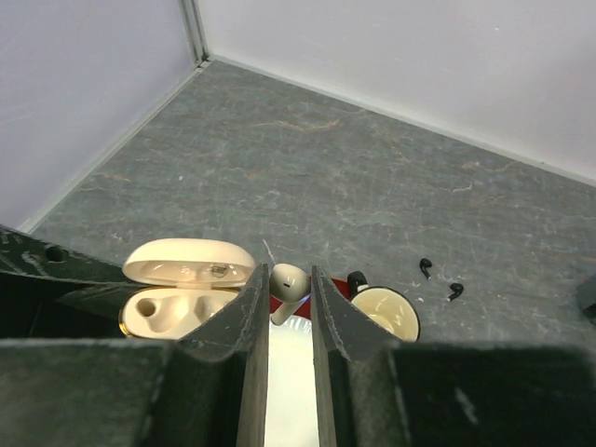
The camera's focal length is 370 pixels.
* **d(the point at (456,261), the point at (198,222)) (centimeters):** 42
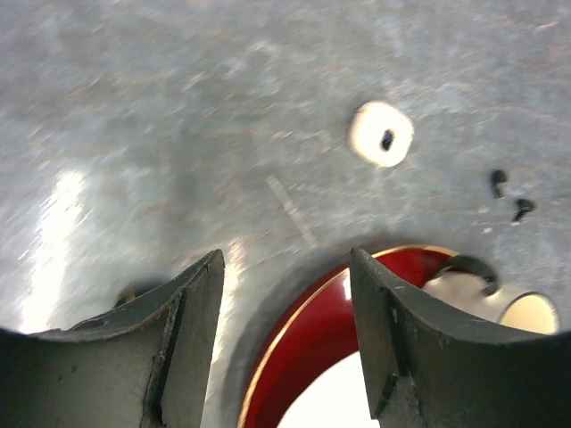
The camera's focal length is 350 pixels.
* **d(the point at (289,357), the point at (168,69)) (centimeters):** 22
